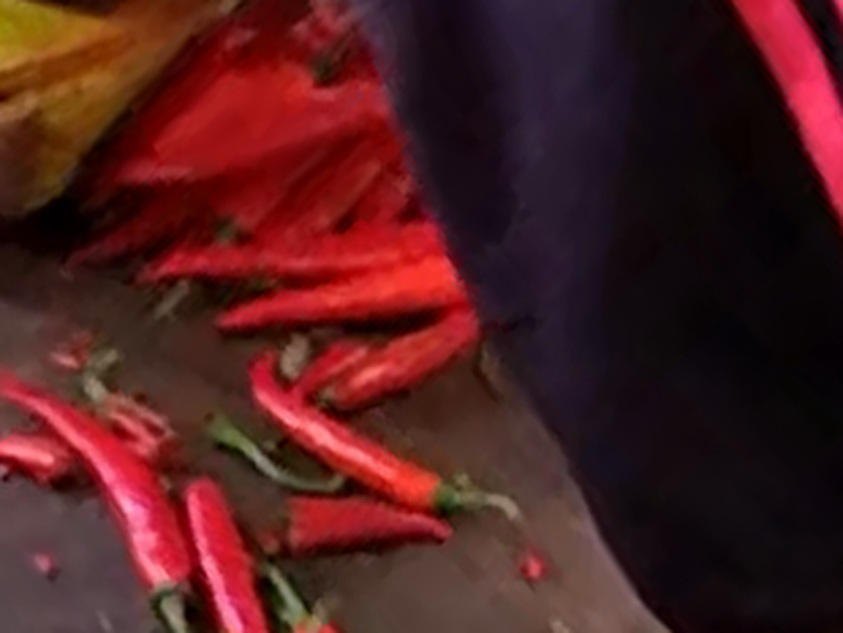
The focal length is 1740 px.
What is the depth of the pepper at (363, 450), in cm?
64.0
